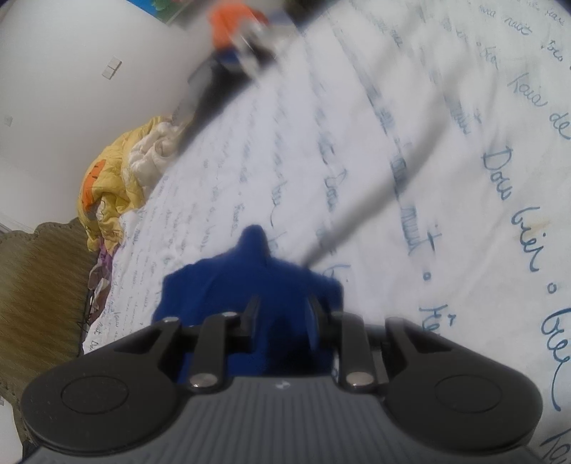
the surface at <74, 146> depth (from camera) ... 63.5 in
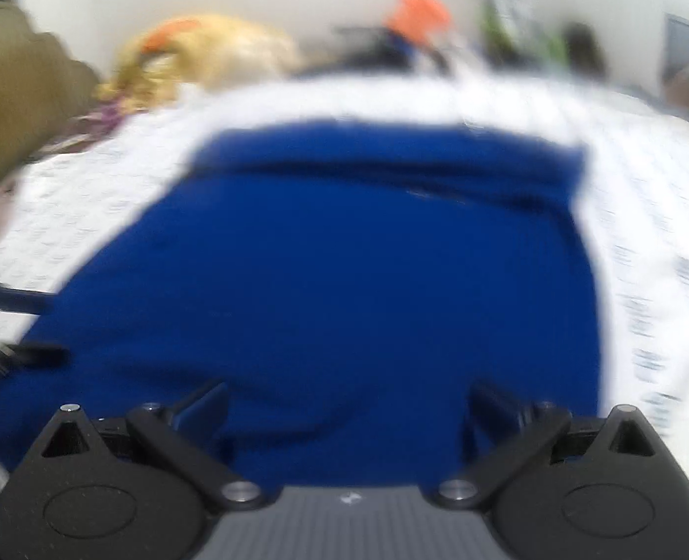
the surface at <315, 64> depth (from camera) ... 34.1 in
